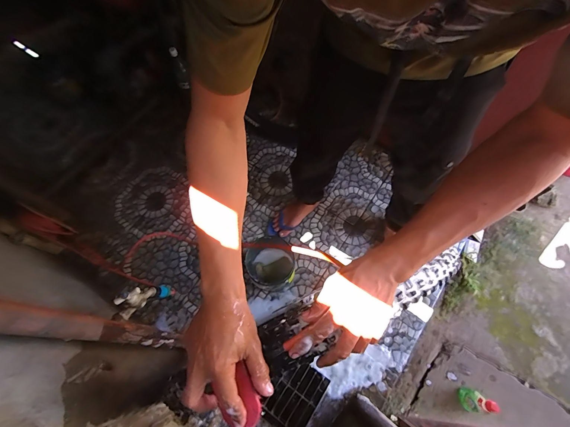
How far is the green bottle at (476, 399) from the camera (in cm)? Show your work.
Opposite edges: (457, 390), (499, 411)
Actual size ~ 14.8 cm
Size in the image = sqrt((499 - 457)**2 + (411 - 390)**2) = 47 px
Focal length ~ 290 px
Distance = focal length * actual size / size in the image = 290 * 14.8 / 47 = 91.3 cm
